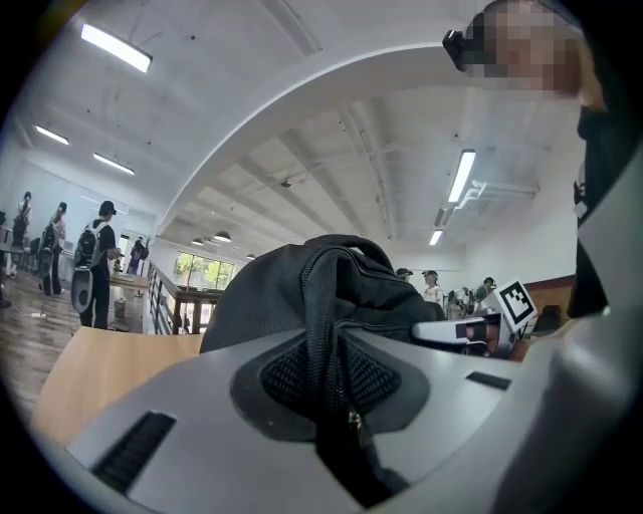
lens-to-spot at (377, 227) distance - 5.6 meters
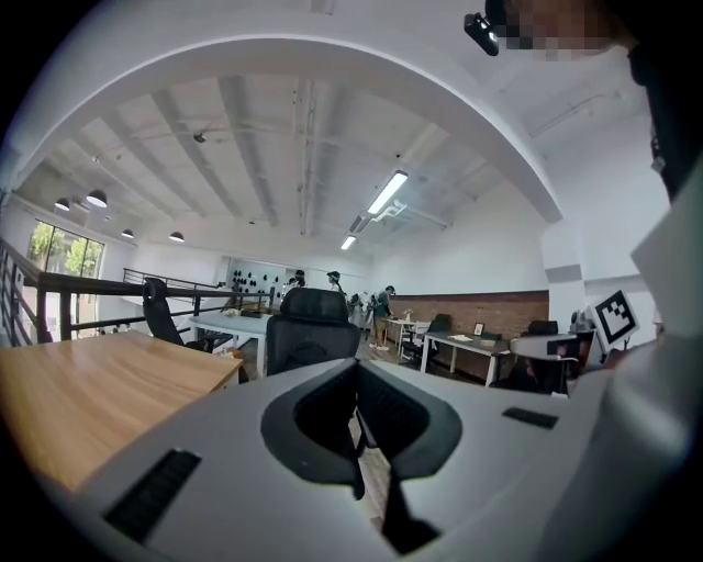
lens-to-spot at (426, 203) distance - 3.0 meters
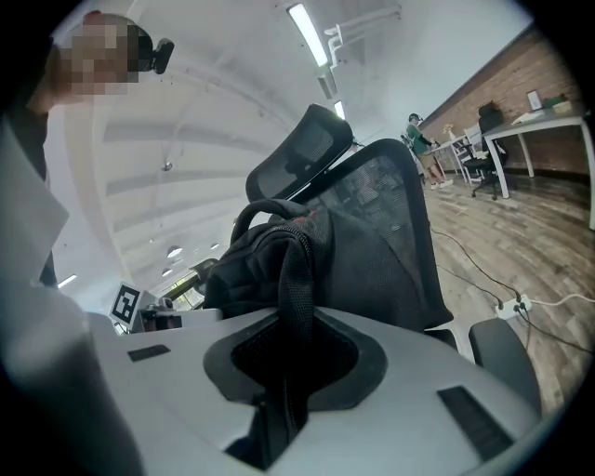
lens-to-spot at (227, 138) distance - 2.9 meters
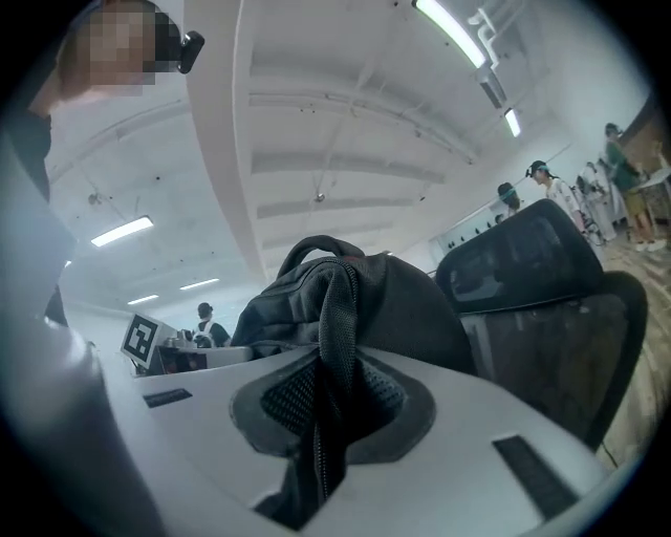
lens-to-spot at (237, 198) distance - 1.1 meters
